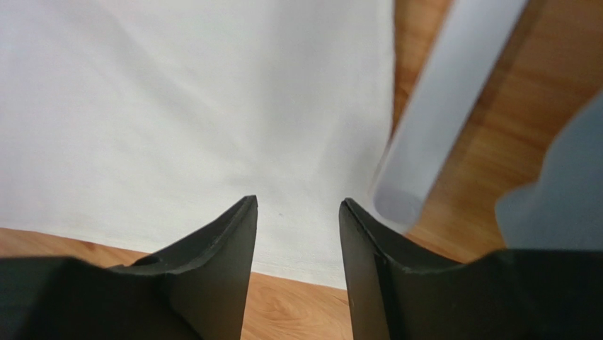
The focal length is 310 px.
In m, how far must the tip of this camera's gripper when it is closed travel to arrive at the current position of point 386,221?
0.058

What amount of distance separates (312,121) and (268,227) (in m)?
0.087

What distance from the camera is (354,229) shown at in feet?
0.351

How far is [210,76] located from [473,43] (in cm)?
16.3

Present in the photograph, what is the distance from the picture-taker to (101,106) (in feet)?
0.818

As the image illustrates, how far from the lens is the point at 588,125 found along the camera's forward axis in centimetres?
15.2

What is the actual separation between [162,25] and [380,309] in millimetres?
229

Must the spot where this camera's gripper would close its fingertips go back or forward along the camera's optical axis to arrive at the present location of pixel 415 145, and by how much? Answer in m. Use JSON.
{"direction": "forward", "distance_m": 0.019}

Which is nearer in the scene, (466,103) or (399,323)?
(399,323)

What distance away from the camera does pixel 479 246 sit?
190 mm

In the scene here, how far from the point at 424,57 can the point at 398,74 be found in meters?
0.017

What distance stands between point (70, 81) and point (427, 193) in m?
0.289

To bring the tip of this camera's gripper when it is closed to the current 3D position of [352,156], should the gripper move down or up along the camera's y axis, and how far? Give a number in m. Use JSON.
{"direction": "up", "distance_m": 0.025}

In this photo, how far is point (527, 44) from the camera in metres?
0.159

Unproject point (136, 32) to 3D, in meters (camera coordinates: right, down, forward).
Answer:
(-0.120, -0.100, 0.224)

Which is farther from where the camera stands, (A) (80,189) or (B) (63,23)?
(A) (80,189)

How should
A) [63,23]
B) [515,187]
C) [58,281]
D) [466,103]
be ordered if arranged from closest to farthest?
[58,281] < [466,103] < [515,187] < [63,23]

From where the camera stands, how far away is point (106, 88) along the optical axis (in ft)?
0.800

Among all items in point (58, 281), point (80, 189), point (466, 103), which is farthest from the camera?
point (80, 189)

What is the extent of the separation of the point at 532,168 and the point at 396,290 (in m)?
0.160

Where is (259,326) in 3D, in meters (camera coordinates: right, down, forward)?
(-0.033, 0.135, 0.258)

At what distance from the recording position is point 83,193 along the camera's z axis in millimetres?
280

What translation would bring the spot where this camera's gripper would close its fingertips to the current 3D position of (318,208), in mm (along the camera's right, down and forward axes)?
(15, 11, 66)

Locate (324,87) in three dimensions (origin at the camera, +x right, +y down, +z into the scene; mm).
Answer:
(17, -51, 194)

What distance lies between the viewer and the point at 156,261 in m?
0.074

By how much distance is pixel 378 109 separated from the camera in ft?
0.616

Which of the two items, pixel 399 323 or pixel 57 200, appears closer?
pixel 399 323
